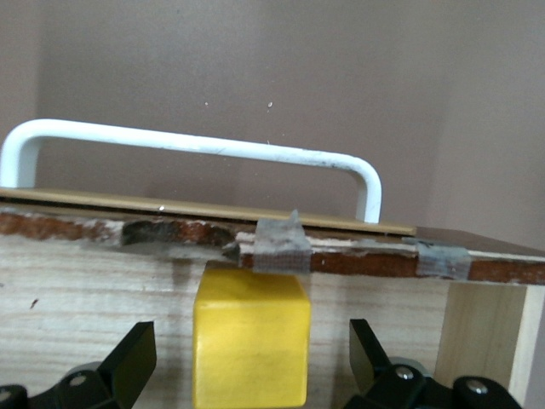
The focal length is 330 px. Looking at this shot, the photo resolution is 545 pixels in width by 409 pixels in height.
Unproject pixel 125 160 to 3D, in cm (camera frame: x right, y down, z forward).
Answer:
(-12.6, -3.8, 27.8)

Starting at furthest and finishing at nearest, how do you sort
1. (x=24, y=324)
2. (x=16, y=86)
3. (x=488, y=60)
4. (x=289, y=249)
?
(x=488, y=60), (x=16, y=86), (x=24, y=324), (x=289, y=249)

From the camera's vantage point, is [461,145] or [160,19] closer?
[160,19]

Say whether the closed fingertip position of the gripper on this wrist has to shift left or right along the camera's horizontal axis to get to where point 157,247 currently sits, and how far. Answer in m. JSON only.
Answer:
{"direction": "left", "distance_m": 0.034}

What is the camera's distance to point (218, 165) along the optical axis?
0.287 metres

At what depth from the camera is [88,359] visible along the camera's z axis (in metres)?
0.178

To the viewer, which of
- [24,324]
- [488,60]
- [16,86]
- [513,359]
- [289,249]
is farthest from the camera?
[488,60]

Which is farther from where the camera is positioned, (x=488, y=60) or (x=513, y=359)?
(x=488, y=60)

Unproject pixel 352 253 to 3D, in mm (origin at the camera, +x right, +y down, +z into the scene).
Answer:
(28, 17, 116)

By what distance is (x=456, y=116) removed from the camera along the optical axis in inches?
12.03

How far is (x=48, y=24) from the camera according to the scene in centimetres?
25.6

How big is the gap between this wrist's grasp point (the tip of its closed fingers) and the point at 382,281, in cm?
8.1

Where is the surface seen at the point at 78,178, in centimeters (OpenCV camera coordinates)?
(-16.5, -2.3, 27.6)

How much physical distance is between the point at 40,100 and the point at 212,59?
0.467 ft

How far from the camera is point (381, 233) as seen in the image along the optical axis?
5.76 inches

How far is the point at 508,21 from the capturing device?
0.298 metres

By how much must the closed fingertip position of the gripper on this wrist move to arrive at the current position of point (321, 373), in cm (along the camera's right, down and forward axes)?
(3.9, 4.0, 3.1)

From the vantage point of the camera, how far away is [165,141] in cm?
13.9

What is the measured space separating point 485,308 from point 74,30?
341 mm

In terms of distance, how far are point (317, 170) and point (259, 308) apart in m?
0.185

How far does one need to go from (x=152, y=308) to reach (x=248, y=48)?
8.51 inches

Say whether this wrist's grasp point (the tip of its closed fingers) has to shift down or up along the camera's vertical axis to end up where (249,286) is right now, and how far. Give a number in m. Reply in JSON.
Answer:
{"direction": "up", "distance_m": 0.024}

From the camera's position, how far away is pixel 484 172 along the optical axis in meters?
0.318

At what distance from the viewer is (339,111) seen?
29.2 centimetres

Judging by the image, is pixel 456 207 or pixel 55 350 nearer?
pixel 55 350

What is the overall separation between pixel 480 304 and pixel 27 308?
0.238 m

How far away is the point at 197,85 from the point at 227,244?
19.6cm
